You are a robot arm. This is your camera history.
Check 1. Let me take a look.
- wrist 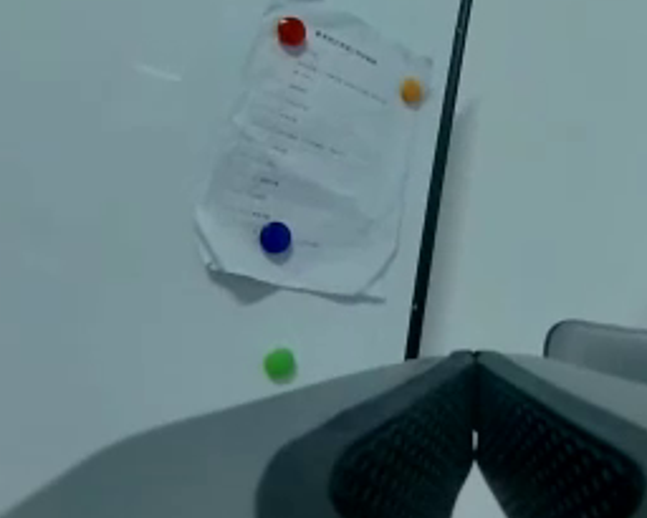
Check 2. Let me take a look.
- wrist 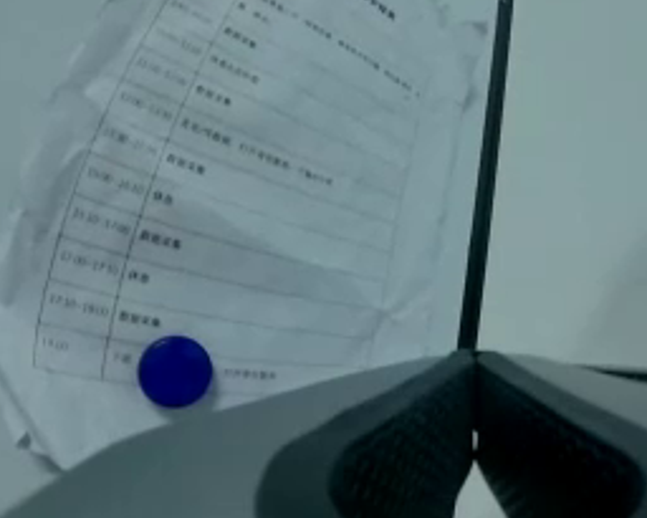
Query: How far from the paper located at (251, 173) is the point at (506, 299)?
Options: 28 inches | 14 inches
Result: 14 inches
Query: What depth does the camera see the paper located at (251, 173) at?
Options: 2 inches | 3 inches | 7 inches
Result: 7 inches
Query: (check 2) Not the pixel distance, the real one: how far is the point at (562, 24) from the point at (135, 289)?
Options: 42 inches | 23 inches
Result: 23 inches
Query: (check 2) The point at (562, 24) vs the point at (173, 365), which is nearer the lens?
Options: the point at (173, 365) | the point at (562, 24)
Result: the point at (173, 365)
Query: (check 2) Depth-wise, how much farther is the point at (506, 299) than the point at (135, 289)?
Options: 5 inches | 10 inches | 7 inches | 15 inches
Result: 10 inches
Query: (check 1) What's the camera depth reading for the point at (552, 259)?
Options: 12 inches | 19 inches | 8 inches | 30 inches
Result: 19 inches
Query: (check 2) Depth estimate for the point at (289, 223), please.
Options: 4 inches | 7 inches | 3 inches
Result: 7 inches
